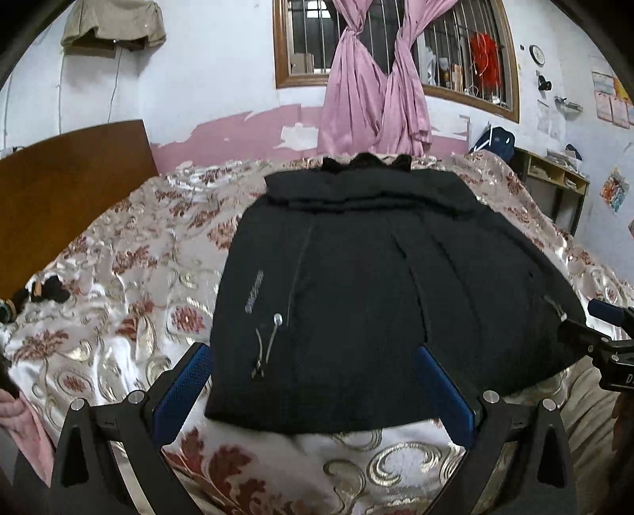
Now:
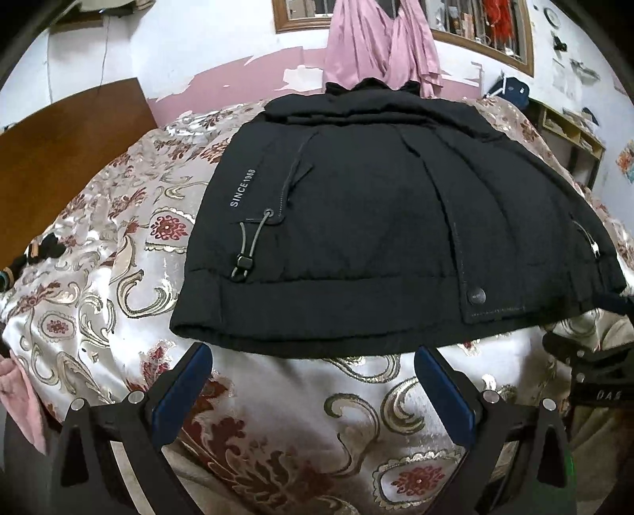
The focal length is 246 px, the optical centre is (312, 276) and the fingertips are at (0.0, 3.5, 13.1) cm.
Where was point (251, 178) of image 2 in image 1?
[261, 282]
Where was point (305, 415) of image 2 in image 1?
[309, 475]
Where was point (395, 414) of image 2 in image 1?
[378, 473]
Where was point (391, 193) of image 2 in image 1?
[380, 300]
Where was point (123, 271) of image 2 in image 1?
[148, 354]
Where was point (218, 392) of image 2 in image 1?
[245, 462]
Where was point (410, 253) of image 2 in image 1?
[392, 356]
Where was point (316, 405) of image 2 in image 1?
[317, 467]
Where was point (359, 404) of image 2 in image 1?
[350, 466]
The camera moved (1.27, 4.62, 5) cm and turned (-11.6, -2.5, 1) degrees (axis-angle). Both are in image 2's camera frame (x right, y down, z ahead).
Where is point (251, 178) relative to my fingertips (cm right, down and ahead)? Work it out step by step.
Same point in image 1: (261, 282)
Lens distortion: too large to triangulate
Estimated depth ≈ 22.0 cm
Right of the camera ≈ -5.9 cm
Down from the camera ≈ -9.5 cm
Offset = (right, down, depth) - fingertips = (-5.9, -9.5, 22.0) - (0.0, 3.5, 13.1) = (-5.9, -13.0, 8.9) cm
Would closing now pinch that exact spot? no
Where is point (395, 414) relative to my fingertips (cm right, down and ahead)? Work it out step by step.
Same point in image 1: (378, 473)
Lens distortion: too large to triangulate
Estimated depth ≈ 14.6 cm
Right of the camera ≈ 5.9 cm
Down from the camera ≈ 9.7 cm
Offset = (right, down, depth) - fingertips = (5.9, 9.7, 14.6) - (0.0, 3.5, 13.1) = (5.9, 6.2, 1.5) cm
Would closing now pinch that exact spot? no
